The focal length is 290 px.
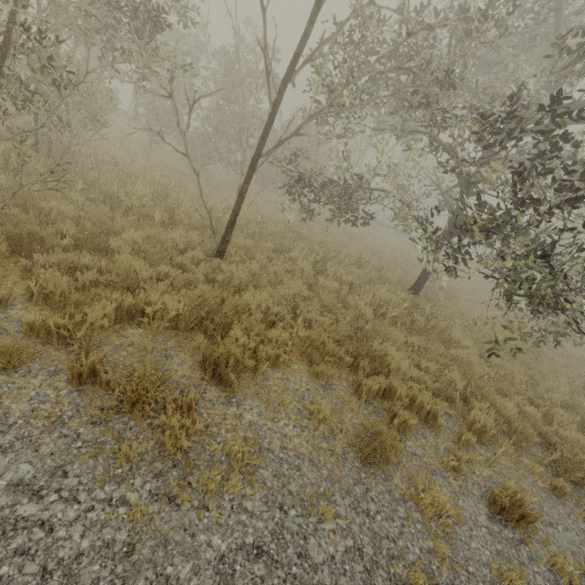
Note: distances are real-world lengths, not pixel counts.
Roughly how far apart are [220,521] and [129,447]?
108cm

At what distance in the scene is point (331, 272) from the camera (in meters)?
8.86

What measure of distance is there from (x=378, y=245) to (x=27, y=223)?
17593 millimetres

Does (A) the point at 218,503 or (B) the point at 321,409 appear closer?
(A) the point at 218,503

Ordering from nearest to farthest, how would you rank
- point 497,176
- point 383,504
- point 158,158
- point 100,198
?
point 383,504, point 497,176, point 100,198, point 158,158

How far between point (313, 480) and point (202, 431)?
1315mm

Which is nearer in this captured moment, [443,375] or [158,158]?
[443,375]

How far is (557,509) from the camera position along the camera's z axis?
4309mm

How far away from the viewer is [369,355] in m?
5.70

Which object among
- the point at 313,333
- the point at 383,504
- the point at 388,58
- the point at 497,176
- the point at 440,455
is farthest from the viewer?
the point at 388,58

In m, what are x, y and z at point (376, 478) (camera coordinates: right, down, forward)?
(1.01, 2.25, 3.53)

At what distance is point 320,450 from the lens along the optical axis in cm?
357

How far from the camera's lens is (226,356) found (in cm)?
372

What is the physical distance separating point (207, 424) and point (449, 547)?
9.59 ft

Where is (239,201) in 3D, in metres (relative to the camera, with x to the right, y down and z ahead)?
(-1.16, -1.97, 6.34)

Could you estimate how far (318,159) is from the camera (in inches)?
407

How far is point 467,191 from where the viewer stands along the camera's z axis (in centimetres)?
847

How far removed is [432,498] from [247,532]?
2348mm

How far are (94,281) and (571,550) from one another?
7.72 metres

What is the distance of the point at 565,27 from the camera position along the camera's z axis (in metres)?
8.94

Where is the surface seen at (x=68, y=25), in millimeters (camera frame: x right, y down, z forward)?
(-5125, -6106, 6680)

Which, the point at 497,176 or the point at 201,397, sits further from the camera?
the point at 497,176

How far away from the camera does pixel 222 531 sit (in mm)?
2465
